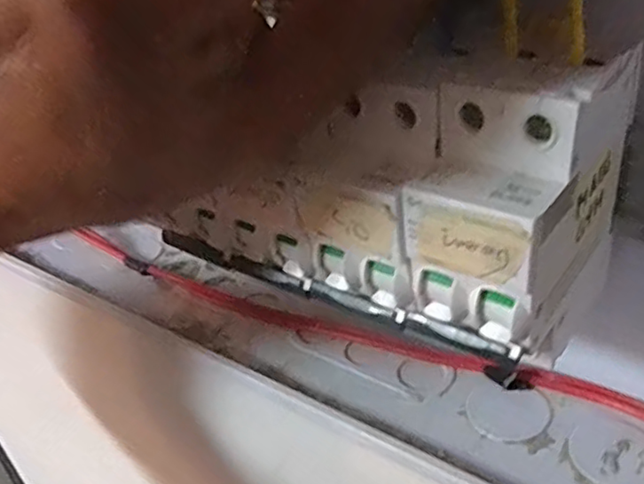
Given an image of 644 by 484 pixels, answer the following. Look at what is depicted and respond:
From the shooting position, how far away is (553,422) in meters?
0.222

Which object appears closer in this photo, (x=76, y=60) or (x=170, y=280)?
(x=76, y=60)

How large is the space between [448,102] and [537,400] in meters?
0.135

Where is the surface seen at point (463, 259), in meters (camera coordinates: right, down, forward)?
(0.036, 0.005, 0.152)

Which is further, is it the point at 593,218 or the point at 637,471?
the point at 637,471

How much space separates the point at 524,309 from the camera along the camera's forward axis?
0.148 meters

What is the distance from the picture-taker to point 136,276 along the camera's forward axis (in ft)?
1.120

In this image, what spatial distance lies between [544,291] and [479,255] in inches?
0.87

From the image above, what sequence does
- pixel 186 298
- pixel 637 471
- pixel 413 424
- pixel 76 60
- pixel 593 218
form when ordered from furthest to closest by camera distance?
pixel 186 298
pixel 413 424
pixel 637 471
pixel 593 218
pixel 76 60

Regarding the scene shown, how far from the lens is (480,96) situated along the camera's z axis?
0.152 metres

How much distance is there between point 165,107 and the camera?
0.439 ft

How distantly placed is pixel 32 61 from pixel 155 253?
25.5 centimetres

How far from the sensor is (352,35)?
0.486 ft

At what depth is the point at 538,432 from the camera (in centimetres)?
22.0

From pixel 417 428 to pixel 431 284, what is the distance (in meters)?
0.087

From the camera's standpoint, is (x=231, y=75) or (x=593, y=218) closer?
(x=231, y=75)

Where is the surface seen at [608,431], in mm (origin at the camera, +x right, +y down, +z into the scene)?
(108, 71, 214)

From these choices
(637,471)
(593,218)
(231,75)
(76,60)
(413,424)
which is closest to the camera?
(76,60)

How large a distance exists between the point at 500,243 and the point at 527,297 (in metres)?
0.016

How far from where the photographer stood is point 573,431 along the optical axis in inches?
8.55

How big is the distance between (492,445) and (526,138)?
125 mm

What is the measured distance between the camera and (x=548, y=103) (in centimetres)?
14.0

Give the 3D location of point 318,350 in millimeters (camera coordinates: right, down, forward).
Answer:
(-2, 49, 275)
